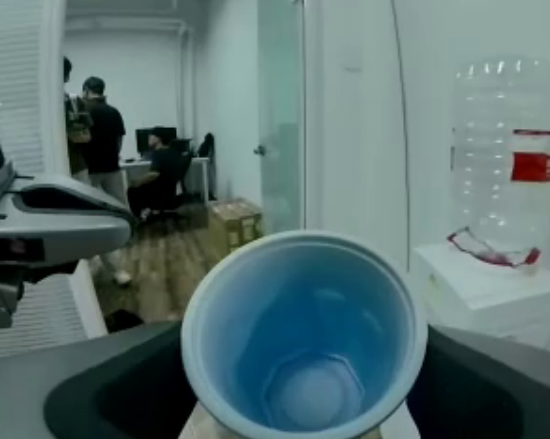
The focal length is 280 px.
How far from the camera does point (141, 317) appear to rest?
1.764 metres

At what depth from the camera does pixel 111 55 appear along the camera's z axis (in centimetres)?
334.0

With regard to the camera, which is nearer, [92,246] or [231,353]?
[231,353]

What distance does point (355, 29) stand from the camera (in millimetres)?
1001

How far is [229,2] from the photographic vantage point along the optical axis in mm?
2409

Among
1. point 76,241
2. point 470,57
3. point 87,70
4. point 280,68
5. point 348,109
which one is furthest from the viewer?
point 87,70

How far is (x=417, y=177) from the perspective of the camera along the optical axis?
0.946 metres

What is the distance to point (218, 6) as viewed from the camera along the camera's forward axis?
9.031ft

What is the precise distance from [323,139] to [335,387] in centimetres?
109.7

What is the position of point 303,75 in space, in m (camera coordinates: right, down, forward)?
(0.103, -0.556, 1.007)

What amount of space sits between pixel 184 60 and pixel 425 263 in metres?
4.256

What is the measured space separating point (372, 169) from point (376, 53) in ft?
1.616

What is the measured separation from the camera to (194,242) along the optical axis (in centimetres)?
285.3

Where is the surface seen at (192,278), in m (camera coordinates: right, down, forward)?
(-0.656, 0.474, 2.233)

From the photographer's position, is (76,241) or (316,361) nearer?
(316,361)

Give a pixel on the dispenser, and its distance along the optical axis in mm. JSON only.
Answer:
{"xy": [494, 295], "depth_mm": 470}

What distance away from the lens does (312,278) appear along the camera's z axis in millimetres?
102

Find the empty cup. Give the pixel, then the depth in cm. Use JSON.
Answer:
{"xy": [305, 346], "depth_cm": 10.4}

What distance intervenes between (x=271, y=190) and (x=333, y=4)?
1.082 m
